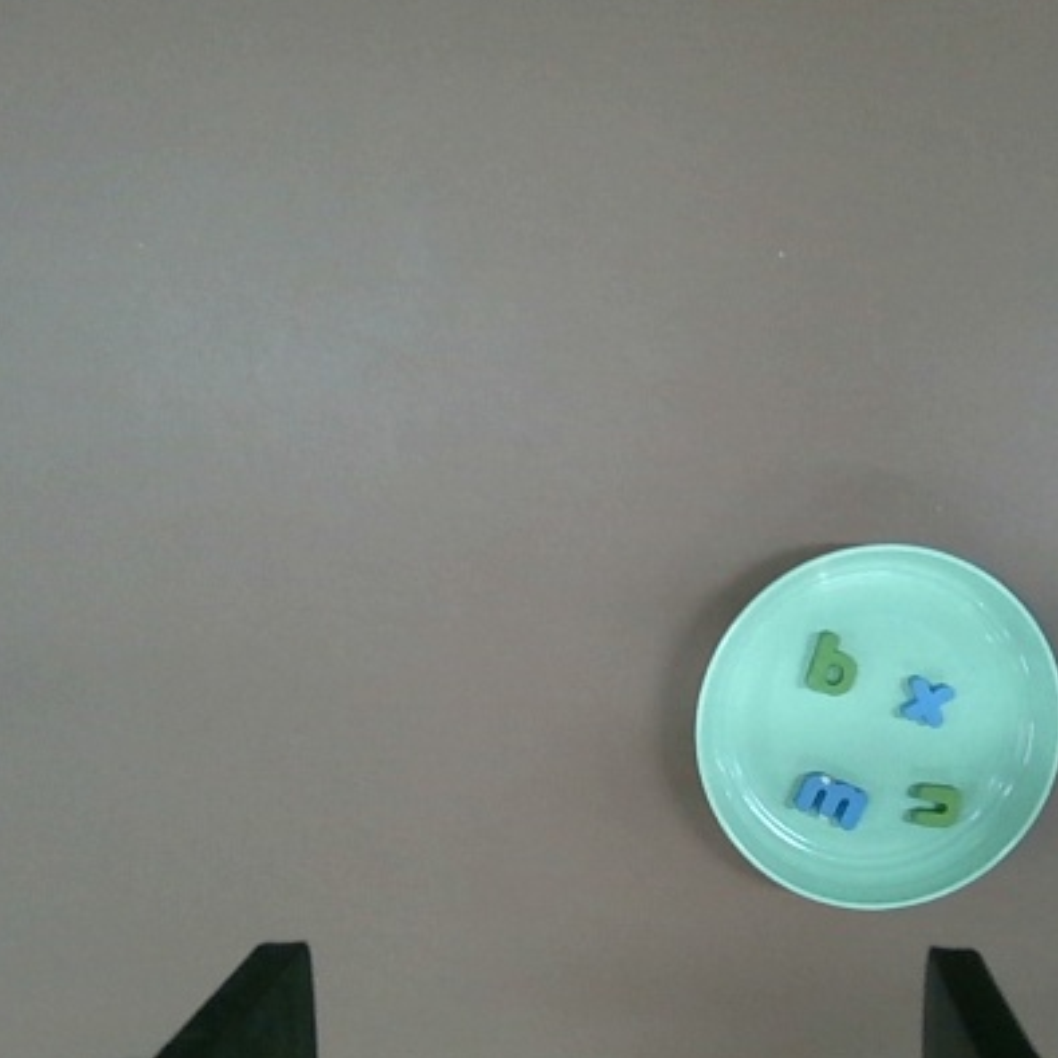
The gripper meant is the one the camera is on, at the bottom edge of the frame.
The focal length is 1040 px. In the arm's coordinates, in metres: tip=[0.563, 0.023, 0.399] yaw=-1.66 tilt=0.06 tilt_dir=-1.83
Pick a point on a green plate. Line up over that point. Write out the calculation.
Green plate: at (743, 764)
Spot straight below the gripper: (623, 656)
Error right in the image ≈ 0.064 m
Error up in the image ≈ -0.062 m
Image right, in the arm's axes = (cos(yaw), sin(yaw)) = (cos(-1.66), sin(-1.66)) = (-0.089, -0.996)
Image up, in the arm's axes = (-sin(yaw), cos(yaw)) = (0.996, -0.089)
Move = error right × image right + error up × image up = 0.064 × (-0.089, -0.996) + (-0.062) × (0.996, -0.089) = (-0.067, -0.058) m
Target = tip + move = (0.563, 0.023) + (-0.067, -0.058) = (0.496, -0.035) m
Length of the move = √((-0.067)² + (-0.058)²) = 0.089 m
Lined up already (within 0.02 m)? 0.089 ≥ 0.02, so no
